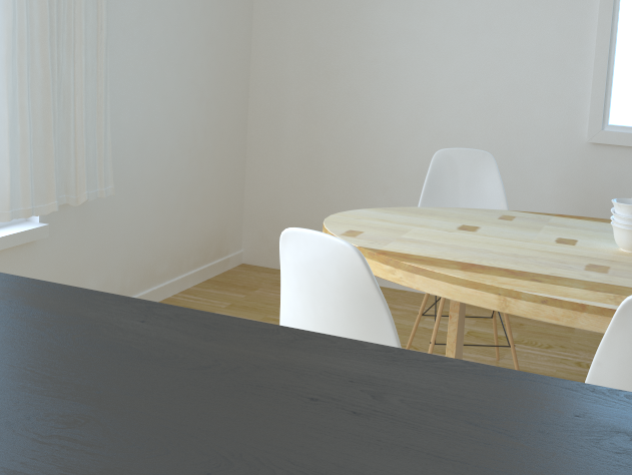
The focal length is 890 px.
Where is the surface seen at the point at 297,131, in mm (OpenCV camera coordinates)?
(-101, -586, 4902)

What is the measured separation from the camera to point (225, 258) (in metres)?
5.01

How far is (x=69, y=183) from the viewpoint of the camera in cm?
352

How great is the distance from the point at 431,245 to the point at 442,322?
5.48 ft

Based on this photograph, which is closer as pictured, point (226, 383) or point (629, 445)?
point (629, 445)

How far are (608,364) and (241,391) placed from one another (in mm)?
1039

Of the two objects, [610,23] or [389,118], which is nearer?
[610,23]

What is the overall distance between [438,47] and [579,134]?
84 cm

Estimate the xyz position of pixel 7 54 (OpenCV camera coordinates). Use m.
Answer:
(-1.07, -0.64, 3.10)

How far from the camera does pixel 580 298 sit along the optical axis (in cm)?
224

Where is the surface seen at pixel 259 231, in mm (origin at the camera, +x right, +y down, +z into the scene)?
(-319, -35, 5115)

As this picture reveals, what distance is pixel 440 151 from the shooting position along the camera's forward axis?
3716 millimetres

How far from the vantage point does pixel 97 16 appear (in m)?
3.57

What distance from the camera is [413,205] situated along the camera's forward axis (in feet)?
15.5

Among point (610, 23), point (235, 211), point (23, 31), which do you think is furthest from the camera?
point (235, 211)

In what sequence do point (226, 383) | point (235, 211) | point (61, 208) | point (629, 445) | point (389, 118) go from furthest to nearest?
point (235, 211), point (389, 118), point (61, 208), point (226, 383), point (629, 445)

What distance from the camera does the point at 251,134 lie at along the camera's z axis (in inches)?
198

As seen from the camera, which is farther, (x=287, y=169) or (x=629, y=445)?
(x=287, y=169)

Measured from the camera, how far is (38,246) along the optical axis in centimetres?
357

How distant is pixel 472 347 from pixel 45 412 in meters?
3.22

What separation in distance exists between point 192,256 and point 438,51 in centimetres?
166

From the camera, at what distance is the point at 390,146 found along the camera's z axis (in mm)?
4701

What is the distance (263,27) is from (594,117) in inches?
73.4
